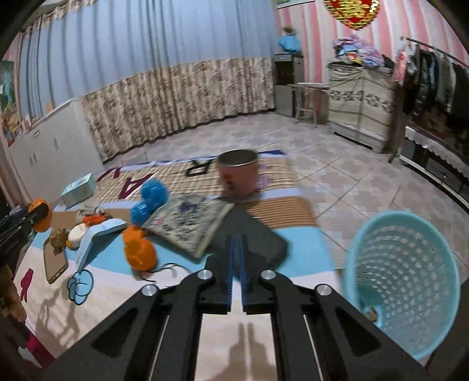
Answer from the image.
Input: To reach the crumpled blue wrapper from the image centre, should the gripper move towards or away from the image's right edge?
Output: Away from.
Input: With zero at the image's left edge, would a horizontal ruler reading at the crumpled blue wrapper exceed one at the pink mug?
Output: No.
